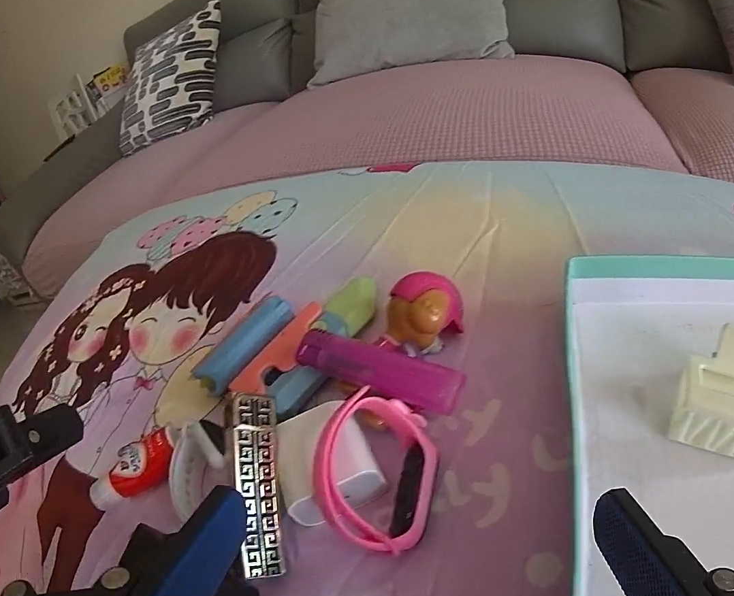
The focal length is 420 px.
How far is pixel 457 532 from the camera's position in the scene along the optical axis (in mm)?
143

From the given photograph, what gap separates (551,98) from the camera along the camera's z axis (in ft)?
1.505

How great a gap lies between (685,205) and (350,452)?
0.287 meters

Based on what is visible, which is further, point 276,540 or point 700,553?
point 276,540

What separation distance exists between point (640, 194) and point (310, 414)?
277mm

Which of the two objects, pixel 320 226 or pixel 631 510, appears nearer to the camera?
pixel 631 510

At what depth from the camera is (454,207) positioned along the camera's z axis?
0.300 metres

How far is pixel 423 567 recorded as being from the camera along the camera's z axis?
137 millimetres

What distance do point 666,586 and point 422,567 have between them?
106 mm

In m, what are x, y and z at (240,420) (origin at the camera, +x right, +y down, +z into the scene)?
(-0.054, 0.049, 0.165)

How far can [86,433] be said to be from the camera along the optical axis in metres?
0.254

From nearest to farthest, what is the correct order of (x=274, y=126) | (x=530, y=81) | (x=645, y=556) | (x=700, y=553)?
(x=645, y=556), (x=700, y=553), (x=530, y=81), (x=274, y=126)

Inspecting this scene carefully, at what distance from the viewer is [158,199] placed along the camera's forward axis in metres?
0.654

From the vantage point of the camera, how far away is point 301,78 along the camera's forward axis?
3.184ft

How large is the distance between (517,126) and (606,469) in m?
0.385

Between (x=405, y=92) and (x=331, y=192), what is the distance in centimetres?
30.7

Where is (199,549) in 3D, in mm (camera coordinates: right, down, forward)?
(-40, 54, 76)

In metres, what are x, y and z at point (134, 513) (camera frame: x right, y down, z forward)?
(-0.139, 0.115, 0.191)

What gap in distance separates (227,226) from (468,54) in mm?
559

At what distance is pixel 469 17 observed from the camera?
63.8 cm

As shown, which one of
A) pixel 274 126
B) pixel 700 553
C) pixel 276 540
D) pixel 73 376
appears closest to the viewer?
pixel 700 553

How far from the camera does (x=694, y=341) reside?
0.160 meters
